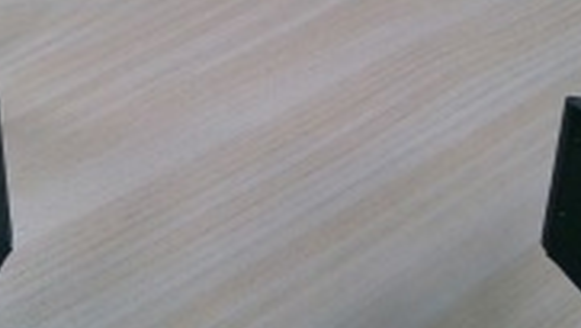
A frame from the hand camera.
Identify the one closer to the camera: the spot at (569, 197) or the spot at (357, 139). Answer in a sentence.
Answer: Looking at the spot at (569, 197) and the spot at (357, 139), what sits nearer the lens is the spot at (569, 197).
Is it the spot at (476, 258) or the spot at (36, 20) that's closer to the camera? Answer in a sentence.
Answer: Between the spot at (476, 258) and the spot at (36, 20), the one that comes first in depth is the spot at (476, 258).
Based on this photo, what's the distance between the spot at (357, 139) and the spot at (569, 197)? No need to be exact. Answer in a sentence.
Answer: The distance of the spot at (357, 139) from the spot at (569, 197) is about 4 inches.
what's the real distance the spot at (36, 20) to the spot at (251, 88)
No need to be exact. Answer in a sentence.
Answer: Taking depth into account, the spot at (36, 20) and the spot at (251, 88) are 3 inches apart.
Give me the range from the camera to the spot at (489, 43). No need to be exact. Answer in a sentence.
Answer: The distance from the camera to the spot at (489, 43) is 10 inches.
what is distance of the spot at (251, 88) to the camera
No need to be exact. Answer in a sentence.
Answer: From the lens, the spot at (251, 88) is about 9 inches away.
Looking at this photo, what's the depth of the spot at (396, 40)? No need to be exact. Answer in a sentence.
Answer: The camera is separated from the spot at (396, 40) by 10 inches.
